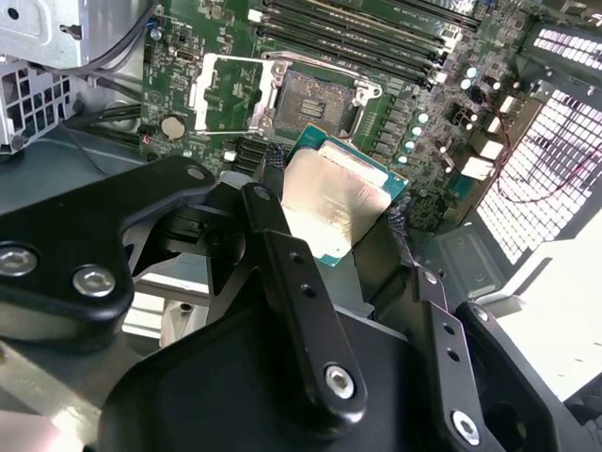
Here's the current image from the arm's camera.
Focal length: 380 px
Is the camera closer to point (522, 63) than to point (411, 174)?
yes
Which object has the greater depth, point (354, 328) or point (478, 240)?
point (478, 240)
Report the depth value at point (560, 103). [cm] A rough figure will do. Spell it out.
twenty-six centimetres
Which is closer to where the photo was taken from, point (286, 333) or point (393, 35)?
point (286, 333)
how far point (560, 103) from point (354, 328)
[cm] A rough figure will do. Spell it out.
twenty-seven centimetres
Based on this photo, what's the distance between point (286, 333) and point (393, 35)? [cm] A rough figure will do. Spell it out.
twenty-eight centimetres
